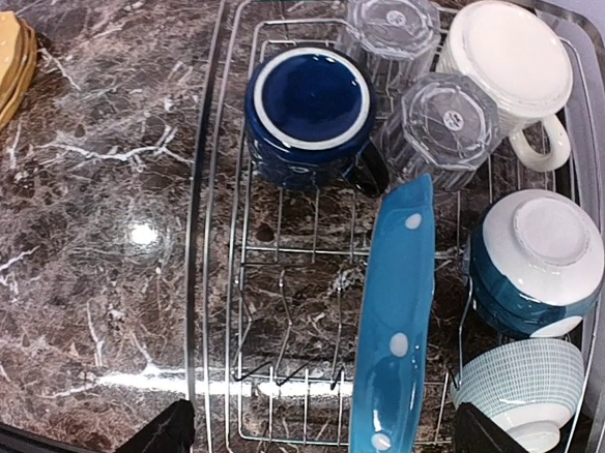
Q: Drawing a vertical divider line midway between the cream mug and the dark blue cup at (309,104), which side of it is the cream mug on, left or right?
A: Right.
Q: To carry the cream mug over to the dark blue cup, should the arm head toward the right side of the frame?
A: No.
